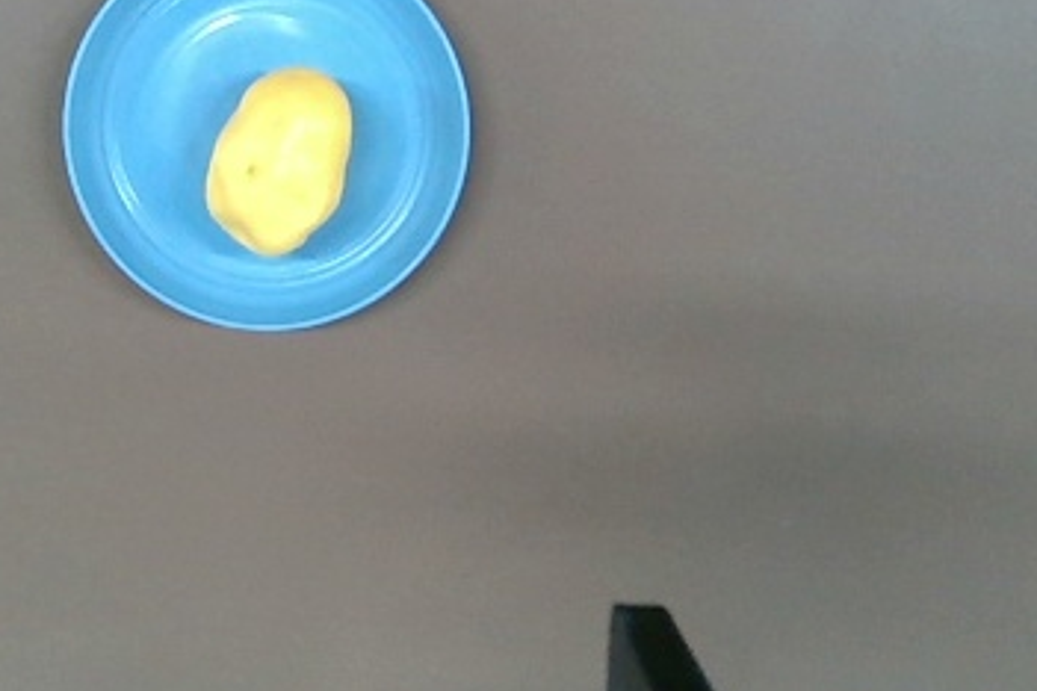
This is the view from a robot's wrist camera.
Operator: Which of the blue plate seen at (237, 4) or the lumpy yellow potato would throw a shadow covering less area if both stood equally far from a single light?
a) the blue plate b) the lumpy yellow potato
Robot: b
Operator: Swinging the camera right or left would put the lumpy yellow potato farther from the centre of view. Which is it?
a) left b) right
Robot: b
Operator: Sorting the image centre and the lumpy yellow potato by x ascending, which comes first, the centre or the object?
a) the object b) the centre
Robot: a
Operator: With only a small cloth at hand, which would be easier to cover completely, the blue plate seen at (237, 4) or the lumpy yellow potato?
a) the blue plate b) the lumpy yellow potato
Robot: b
Operator: The blue plate seen at (237, 4) would fall on which page of a book spread, left or right, if the image is printed mirrored?
a) right b) left
Robot: a
